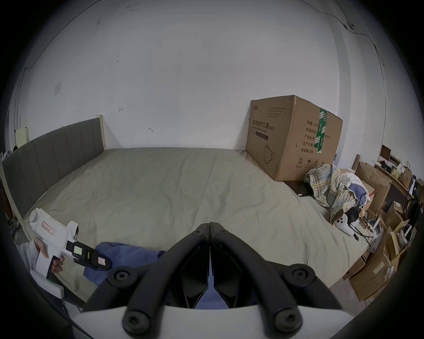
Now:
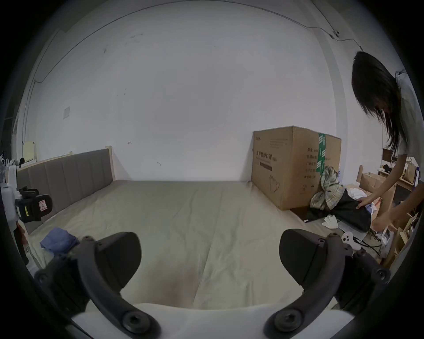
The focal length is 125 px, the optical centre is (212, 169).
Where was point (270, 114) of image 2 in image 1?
[270, 85]
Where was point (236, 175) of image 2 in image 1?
[231, 143]
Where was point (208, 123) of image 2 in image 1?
[203, 88]
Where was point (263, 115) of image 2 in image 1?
[263, 85]
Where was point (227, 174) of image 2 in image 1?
[221, 142]
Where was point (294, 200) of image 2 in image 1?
[289, 172]
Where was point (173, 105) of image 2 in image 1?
[167, 69]
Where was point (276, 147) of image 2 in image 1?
[273, 115]
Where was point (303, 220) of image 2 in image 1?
[297, 194]
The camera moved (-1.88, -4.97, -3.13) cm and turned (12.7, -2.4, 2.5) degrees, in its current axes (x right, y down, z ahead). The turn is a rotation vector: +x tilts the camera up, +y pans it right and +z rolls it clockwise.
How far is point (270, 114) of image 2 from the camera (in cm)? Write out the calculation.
Same point in image 1: (270, 85)
Lens distortion: too large to triangulate
Estimated depth ≈ 111.3 cm
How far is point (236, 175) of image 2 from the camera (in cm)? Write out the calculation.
Same point in image 1: (231, 143)
Lens distortion: small
Corrected for the turn = (231, 143) rotated by (-12.7, 2.4, -2.5) degrees = (235, 170)
Shift in y = 170 − 175 = -5 px, too small to triangulate
Estimated depth ≈ 124.3 cm
